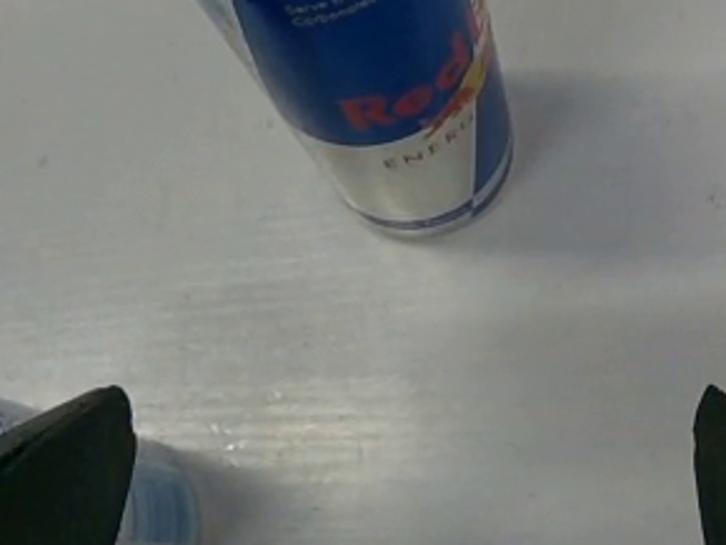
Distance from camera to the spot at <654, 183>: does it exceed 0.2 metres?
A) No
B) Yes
B)
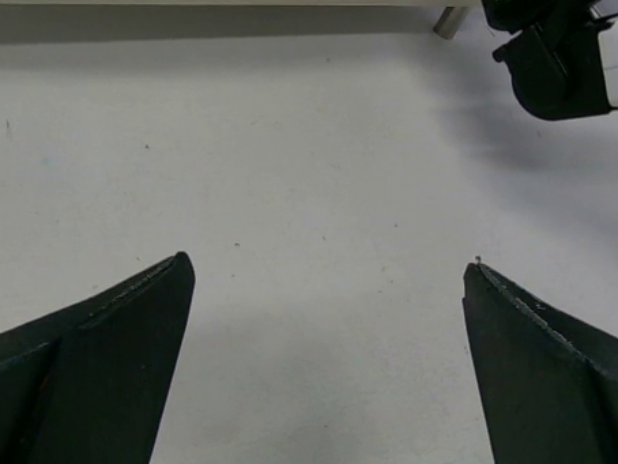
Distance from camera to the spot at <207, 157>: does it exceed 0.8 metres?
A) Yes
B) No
B)
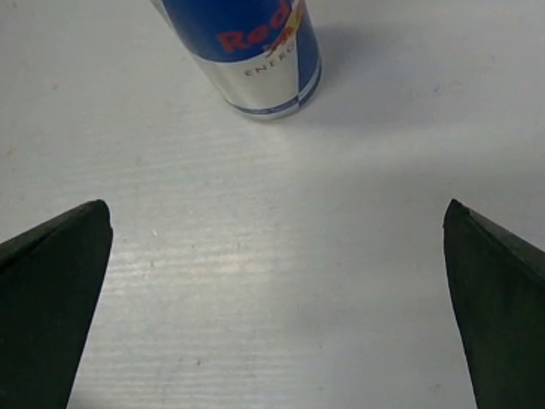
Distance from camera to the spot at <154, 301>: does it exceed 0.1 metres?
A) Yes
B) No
A)
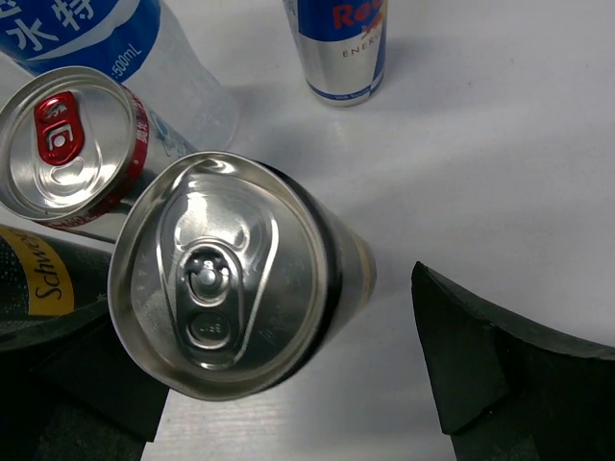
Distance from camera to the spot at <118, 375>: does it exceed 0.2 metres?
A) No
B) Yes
A)
